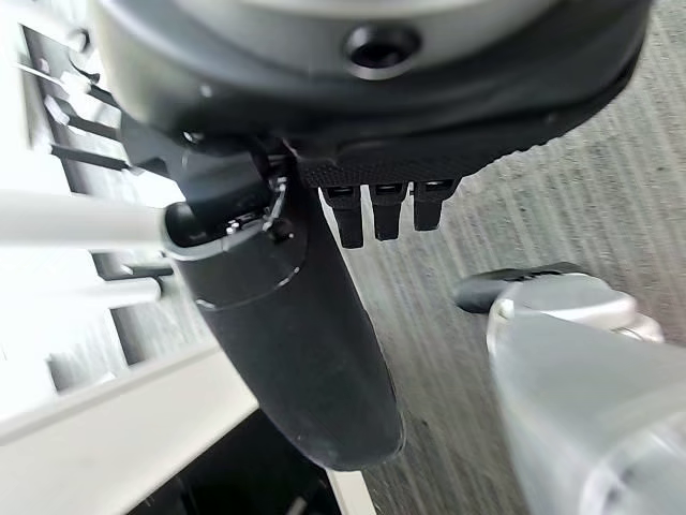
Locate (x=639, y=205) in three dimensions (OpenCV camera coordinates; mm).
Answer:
(449, -93, 490)

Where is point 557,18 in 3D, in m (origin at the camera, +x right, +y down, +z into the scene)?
(0.026, -0.030, 0.038)

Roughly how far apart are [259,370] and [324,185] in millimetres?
42

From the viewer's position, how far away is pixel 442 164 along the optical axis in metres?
0.064

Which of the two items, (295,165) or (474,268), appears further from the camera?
(474,268)

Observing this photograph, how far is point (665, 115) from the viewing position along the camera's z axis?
0.473 meters

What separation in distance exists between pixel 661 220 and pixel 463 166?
0.617 m

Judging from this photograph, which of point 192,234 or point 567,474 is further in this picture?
point 567,474

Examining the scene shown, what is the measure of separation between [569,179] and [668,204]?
0.450 feet

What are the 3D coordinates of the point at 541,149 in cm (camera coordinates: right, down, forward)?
(32.2, -19.0, 52.6)

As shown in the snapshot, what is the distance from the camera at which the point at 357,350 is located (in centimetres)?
7.1

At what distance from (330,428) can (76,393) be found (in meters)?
0.347

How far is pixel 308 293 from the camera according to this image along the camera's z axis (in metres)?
0.064

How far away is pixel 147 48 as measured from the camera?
0.041 m

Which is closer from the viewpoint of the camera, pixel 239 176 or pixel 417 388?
pixel 239 176

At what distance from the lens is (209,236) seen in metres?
0.062

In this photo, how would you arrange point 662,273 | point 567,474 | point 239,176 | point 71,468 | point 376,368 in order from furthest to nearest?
point 662,273 > point 71,468 > point 567,474 > point 376,368 > point 239,176

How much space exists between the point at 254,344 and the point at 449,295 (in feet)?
1.872

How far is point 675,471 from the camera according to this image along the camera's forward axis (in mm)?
138

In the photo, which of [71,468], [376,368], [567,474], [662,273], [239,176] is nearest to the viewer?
[239,176]

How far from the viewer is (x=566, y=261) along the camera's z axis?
0.524m

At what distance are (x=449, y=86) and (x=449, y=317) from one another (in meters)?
0.593

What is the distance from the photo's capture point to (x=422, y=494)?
638 mm
